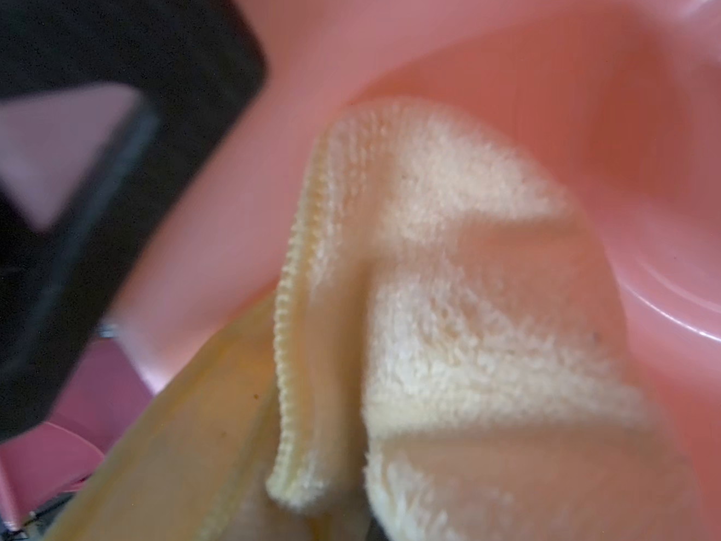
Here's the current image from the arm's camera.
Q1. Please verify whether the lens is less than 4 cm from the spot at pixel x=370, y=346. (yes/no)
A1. no

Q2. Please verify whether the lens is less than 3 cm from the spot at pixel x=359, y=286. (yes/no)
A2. no

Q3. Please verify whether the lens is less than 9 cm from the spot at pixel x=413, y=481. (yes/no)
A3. yes

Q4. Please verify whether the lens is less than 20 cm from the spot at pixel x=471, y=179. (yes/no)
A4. yes

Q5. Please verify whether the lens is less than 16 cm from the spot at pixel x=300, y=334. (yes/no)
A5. yes

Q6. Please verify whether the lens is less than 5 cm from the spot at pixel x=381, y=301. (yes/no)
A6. no

